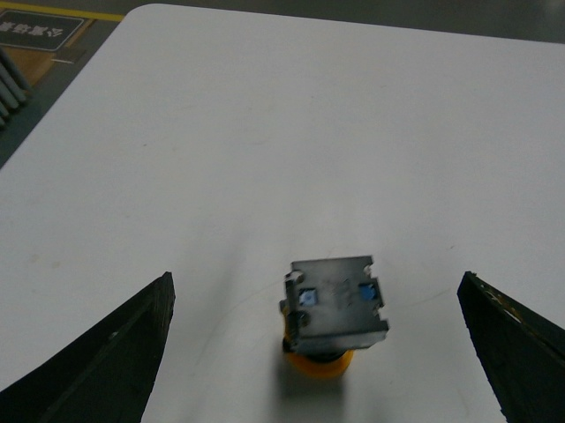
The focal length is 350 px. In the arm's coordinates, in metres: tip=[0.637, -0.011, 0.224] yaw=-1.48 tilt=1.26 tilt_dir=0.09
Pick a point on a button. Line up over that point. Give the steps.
Button: pixel (335, 312)
Going straight down, the gripper lands at: (313, 308)
Gap right in the image ≈ 0.007 m
Gap up in the image ≈ -0.002 m
Image right, in the arm's axes = (cos(yaw), sin(yaw)) = (cos(-1.48), sin(-1.48)) = (0.091, -0.996)
Image up, in the arm's axes = (-sin(yaw), cos(yaw)) = (0.996, 0.091)
Move = gap right × image right + gap up × image up = 0.007 × (0.091, -0.996) + (-0.002) × (0.996, 0.091) = (-0.001, -0.007) m
Goal = tip + move = (0.637, -0.011) + (-0.001, -0.007) = (0.636, -0.018) m
Distance to move = √((-0.001)² + (-0.007)²) = 0.007 m
Lined up before the move (within 0.02 m)? 0.007 < 0.02, so yes
